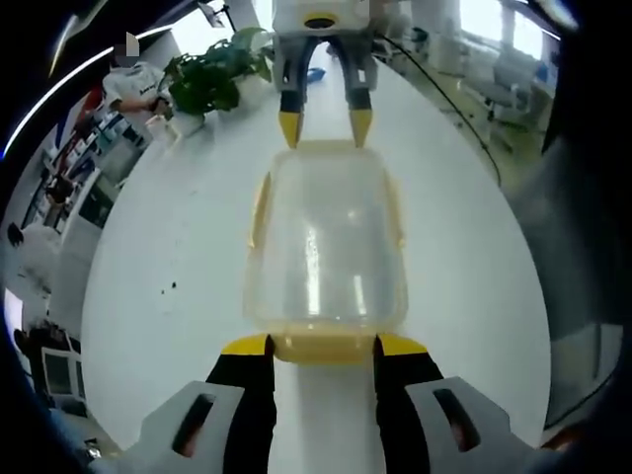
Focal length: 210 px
less depth (the white table at x=178, y=296 vs the potted plant at x=202, y=84):
the white table
camera range to the spot at pixel x=185, y=223:
14 inches
depth reading for the spot at pixel x=474, y=139:
53 inches
depth at the spot at pixel x=343, y=402:
7 inches
distance between the potted plant at x=202, y=84 and the white table at x=178, y=296:
20 inches
the spot at pixel x=187, y=167 camera depth:
18 inches
distance from the spot at pixel x=321, y=118 to the spot at pixel x=365, y=105:
12 inches
